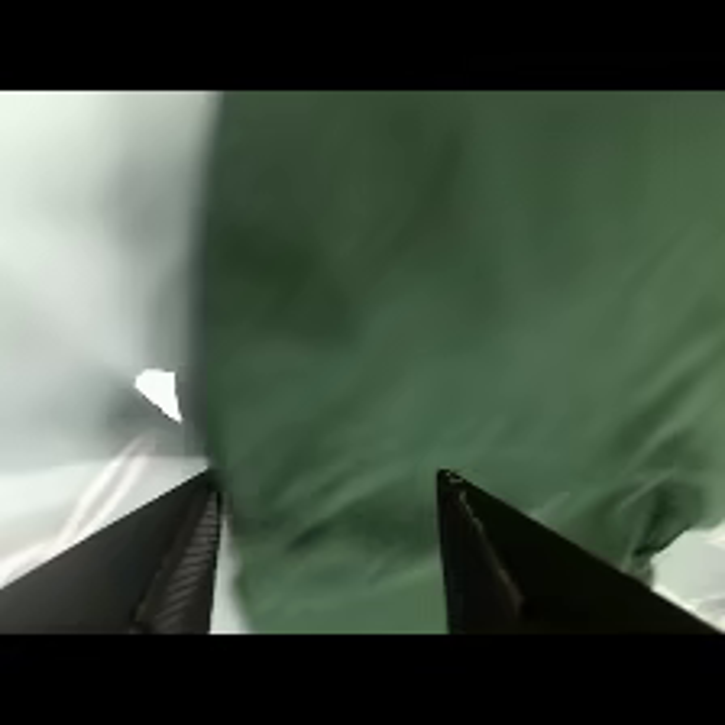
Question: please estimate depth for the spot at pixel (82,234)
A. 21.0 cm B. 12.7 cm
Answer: B. 12.7 cm

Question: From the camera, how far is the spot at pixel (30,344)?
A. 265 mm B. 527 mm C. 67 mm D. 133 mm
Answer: D. 133 mm

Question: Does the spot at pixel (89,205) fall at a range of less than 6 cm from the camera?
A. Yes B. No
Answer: B. No

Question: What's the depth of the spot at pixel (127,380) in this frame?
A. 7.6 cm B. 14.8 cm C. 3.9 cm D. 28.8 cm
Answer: B. 14.8 cm

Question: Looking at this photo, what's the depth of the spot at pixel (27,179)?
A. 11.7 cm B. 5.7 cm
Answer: A. 11.7 cm

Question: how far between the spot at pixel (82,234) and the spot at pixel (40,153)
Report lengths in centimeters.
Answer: 1.5 cm

